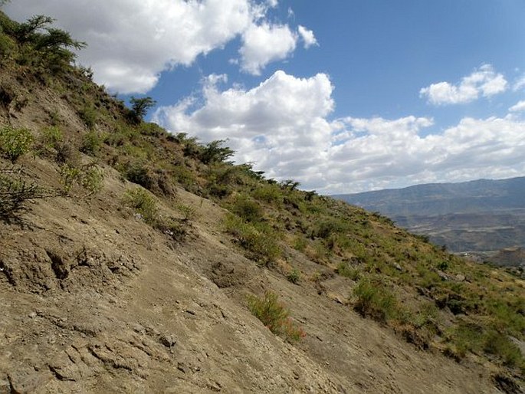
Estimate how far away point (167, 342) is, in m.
5.385
